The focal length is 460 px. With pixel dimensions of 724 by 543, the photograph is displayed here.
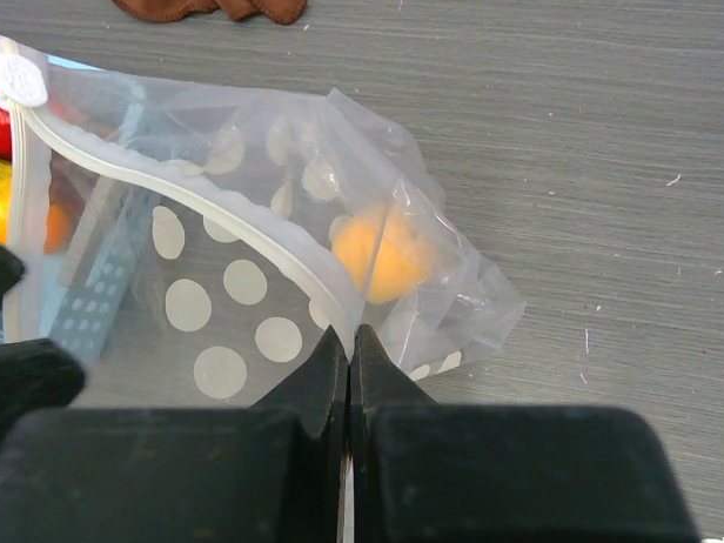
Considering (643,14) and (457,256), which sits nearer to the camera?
(457,256)

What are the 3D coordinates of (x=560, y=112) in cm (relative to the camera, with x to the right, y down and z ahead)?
(15.4, -12.4, 35.9)

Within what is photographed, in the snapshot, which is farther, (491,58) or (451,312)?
(491,58)

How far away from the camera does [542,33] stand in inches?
14.67

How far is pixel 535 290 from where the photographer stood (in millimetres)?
336

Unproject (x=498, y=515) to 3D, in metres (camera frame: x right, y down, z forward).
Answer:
(0.009, 0.016, 0.030)

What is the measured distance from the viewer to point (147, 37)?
412 millimetres

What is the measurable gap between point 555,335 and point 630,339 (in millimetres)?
51

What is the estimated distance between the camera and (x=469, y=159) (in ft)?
1.180

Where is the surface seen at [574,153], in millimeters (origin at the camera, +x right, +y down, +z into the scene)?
(161, -90, 352)

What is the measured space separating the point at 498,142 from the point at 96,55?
1.190 feet

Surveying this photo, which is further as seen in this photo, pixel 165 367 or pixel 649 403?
pixel 165 367

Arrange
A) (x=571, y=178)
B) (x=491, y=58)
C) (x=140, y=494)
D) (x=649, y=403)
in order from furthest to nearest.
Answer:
1. (x=491, y=58)
2. (x=571, y=178)
3. (x=649, y=403)
4. (x=140, y=494)

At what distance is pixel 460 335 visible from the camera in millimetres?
328

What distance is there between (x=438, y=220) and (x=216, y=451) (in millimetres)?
320

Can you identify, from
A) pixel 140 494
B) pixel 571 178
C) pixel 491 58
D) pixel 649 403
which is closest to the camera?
pixel 140 494

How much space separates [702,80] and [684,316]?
0.182 meters

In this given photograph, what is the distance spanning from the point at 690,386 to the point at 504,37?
29.6 centimetres

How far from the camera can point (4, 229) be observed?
330 mm

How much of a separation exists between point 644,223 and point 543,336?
0.112m

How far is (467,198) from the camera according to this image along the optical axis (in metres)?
0.354

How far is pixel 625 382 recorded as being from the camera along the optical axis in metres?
0.318

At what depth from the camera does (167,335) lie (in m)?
0.358
